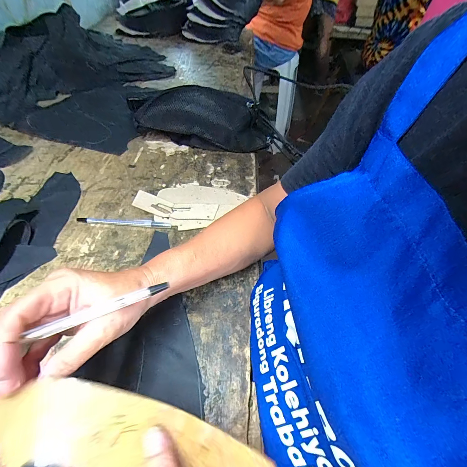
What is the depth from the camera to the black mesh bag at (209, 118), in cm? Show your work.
Edge pixels: (134, 113), (268, 137)
Physical span across the line of sight: about 28.2 cm
Span in pixels = sqrt((268 - 134)^2 + (137 - 113)^2) = 136 px
Focal length: about 260 px
Distance from the camera = focal length * physical span / span in pixels = 260 * 28.2 / 136 = 53.9 cm
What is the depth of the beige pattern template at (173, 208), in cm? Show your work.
Edge pixels: (133, 200), (215, 215)
Physical span across the line of sight: about 14.2 cm
Span in pixels = sqrt((215 - 133)^2 + (215 - 200)^2) = 83 px
Distance from the camera = focal length * physical span / span in pixels = 260 * 14.2 / 83 = 44.5 cm
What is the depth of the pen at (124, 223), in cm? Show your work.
Edge pixels: (76, 221), (172, 225)
Physical span across the line of sight: about 15.2 cm
Span in pixels = sqrt((172 - 76)^2 + (225 - 221)^2) = 96 px
Distance from the camera = focal length * physical span / span in pixels = 260 * 15.2 / 96 = 41.2 cm
